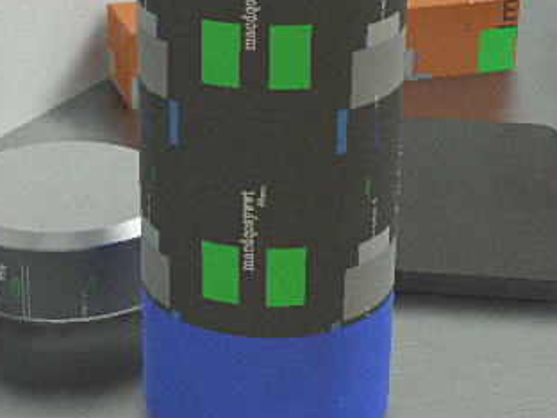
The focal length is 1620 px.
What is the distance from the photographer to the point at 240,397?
466 mm

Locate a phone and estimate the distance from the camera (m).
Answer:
(484,213), 0.609 m

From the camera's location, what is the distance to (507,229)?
1.957 feet

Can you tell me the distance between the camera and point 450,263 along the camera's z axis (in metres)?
0.571

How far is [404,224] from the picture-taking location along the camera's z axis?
599mm

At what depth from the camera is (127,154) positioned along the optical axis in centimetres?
58.6

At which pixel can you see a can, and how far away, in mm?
(47, 234), 526 mm

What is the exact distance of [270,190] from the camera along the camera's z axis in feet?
1.436

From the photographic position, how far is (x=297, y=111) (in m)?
0.429

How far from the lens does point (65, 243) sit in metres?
0.525
